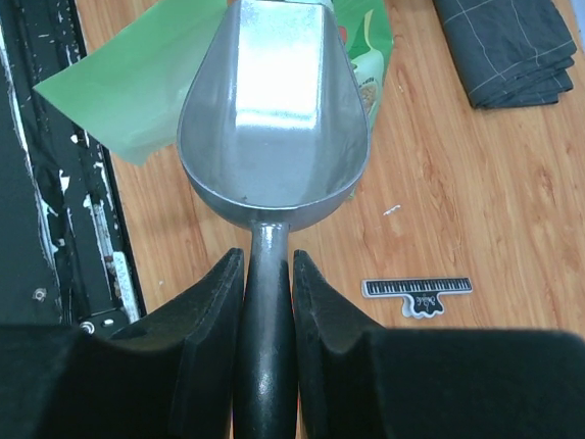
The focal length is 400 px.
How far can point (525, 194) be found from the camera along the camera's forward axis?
21.64 inches

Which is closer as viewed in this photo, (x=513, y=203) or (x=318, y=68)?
(x=318, y=68)

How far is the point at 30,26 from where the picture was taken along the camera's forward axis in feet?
1.208

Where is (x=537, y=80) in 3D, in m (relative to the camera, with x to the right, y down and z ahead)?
(0.346, -0.197, 0.556)

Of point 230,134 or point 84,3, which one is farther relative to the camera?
point 84,3

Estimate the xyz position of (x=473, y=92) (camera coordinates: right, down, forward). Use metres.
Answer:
(0.237, -0.167, 0.516)

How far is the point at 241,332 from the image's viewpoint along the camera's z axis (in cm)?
11.9

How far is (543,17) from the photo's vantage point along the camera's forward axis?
55.3cm

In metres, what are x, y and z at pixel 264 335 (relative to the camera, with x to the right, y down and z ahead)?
(-0.008, 0.034, 0.116)

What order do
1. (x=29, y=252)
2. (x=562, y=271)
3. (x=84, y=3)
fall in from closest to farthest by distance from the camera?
1. (x=29, y=252)
2. (x=84, y=3)
3. (x=562, y=271)

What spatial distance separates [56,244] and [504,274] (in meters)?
0.526

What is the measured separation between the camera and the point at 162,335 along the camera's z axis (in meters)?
0.074

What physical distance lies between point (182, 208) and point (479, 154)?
15.39 inches

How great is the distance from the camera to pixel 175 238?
39.6cm

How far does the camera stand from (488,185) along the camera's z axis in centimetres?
53.0

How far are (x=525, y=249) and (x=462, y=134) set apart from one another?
17.9 centimetres

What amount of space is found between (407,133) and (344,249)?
17.1 centimetres

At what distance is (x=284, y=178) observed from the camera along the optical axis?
0.565 ft

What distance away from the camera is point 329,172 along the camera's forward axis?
0.171 m

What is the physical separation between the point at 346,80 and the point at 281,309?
0.117 meters

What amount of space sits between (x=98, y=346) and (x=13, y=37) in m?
0.444

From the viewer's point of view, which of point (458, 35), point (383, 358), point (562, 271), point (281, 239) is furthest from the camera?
point (562, 271)

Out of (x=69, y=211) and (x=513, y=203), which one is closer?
(x=69, y=211)
